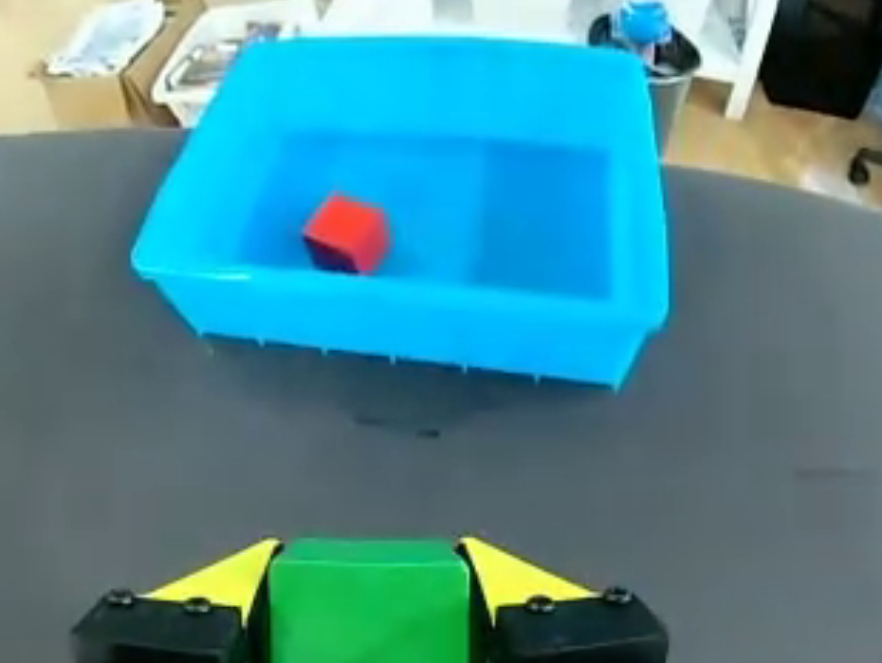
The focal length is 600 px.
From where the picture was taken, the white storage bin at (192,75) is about 138.1 centimeters away.
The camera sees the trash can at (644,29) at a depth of 107.6 centimeters.
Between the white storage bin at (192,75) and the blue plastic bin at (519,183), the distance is 133.8 centimeters.
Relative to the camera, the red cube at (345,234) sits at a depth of 28.8 centimeters.
